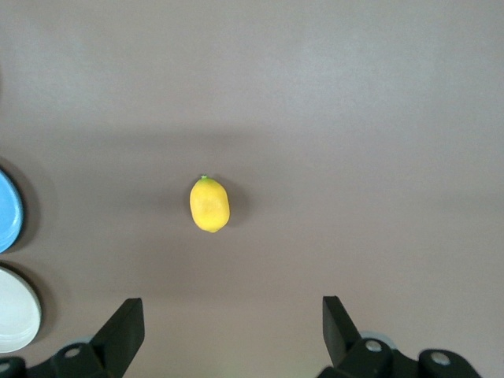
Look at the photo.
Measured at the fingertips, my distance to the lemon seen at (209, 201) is 30.8 cm.
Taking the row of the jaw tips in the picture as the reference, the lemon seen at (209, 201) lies above it.
